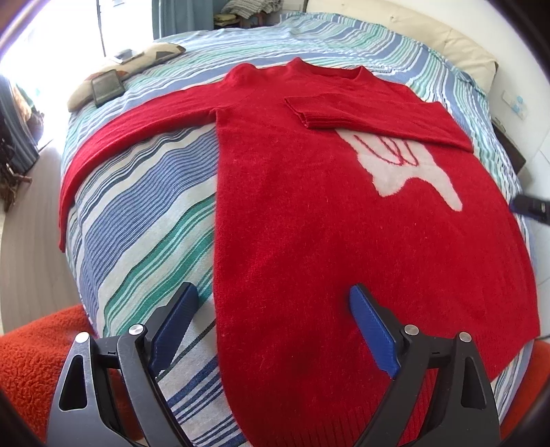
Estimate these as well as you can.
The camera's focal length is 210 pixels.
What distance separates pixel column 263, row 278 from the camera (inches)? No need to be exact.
4in or so.
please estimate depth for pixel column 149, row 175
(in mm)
That's 152mm.
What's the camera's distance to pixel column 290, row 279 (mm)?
The depth is 108mm.
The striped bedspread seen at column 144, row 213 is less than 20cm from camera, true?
yes
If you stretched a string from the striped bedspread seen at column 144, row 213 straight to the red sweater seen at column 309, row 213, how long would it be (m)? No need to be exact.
approx 0.11m
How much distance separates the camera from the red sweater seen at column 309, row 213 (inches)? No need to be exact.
About 5in.
